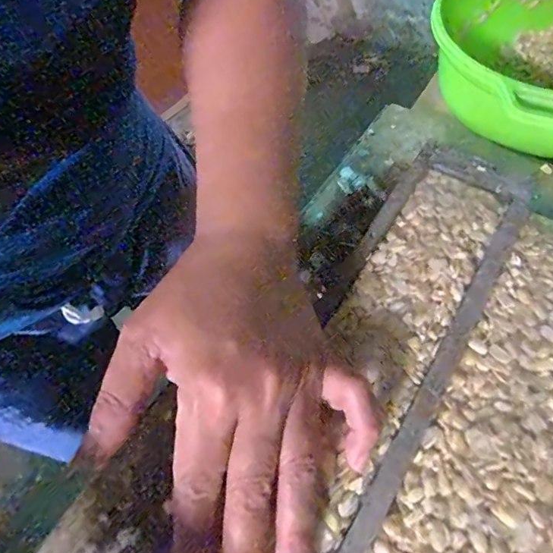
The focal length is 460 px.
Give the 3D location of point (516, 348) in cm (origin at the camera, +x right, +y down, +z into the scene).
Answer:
(13.6, 4.0, 25.7)

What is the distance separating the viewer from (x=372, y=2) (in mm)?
1756

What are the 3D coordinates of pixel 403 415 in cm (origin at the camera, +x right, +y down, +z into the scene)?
(6.8, 7.2, 25.1)

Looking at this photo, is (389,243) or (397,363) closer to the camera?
(397,363)

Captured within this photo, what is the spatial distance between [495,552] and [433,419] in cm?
6.0

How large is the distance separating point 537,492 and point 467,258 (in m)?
0.130

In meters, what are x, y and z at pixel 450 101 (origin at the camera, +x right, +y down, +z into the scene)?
(0.160, -0.161, 0.395)

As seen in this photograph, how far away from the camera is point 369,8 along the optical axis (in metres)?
1.793

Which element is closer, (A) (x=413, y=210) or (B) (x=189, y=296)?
(B) (x=189, y=296)

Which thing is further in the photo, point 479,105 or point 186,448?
point 479,105

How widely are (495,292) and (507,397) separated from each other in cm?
6.3

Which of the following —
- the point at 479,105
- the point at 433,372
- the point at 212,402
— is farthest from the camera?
the point at 479,105

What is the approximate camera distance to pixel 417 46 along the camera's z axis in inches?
70.84

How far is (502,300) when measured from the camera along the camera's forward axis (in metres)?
0.272

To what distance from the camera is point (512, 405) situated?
24.4 cm

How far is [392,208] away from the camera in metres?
0.318

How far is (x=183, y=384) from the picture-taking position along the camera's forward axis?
212 mm

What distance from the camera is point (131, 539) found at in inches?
10.78

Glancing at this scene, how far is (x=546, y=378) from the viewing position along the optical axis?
0.812 feet

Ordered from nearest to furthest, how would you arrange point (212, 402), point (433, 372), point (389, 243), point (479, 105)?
point (212, 402) < point (433, 372) < point (389, 243) < point (479, 105)

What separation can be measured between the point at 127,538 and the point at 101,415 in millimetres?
93

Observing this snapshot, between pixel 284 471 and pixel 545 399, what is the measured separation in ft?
0.463

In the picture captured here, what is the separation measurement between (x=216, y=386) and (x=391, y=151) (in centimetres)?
26.6
